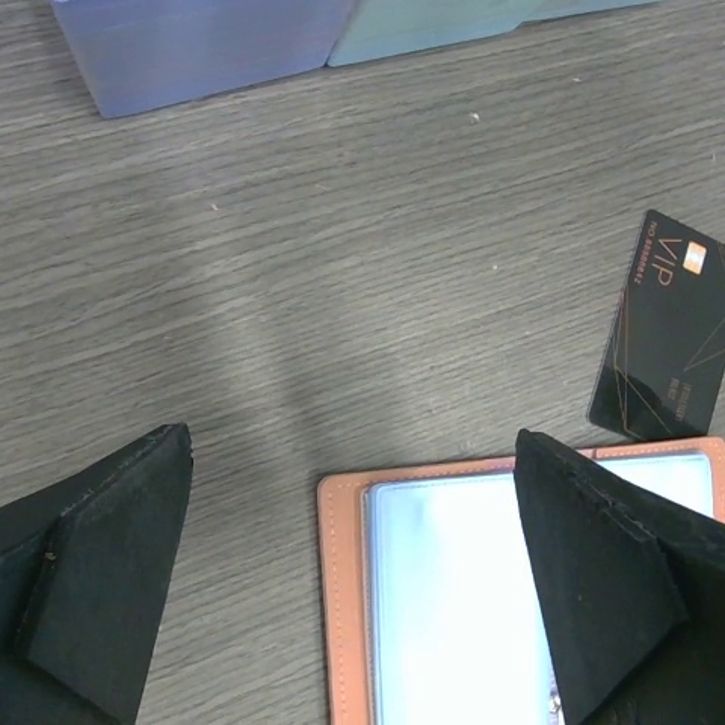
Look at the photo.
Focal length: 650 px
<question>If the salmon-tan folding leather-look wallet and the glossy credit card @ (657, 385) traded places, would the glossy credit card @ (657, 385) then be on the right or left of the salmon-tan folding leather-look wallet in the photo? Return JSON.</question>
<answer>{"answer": "left"}</answer>
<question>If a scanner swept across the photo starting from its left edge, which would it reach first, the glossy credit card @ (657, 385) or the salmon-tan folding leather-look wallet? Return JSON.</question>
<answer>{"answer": "the salmon-tan folding leather-look wallet"}</answer>
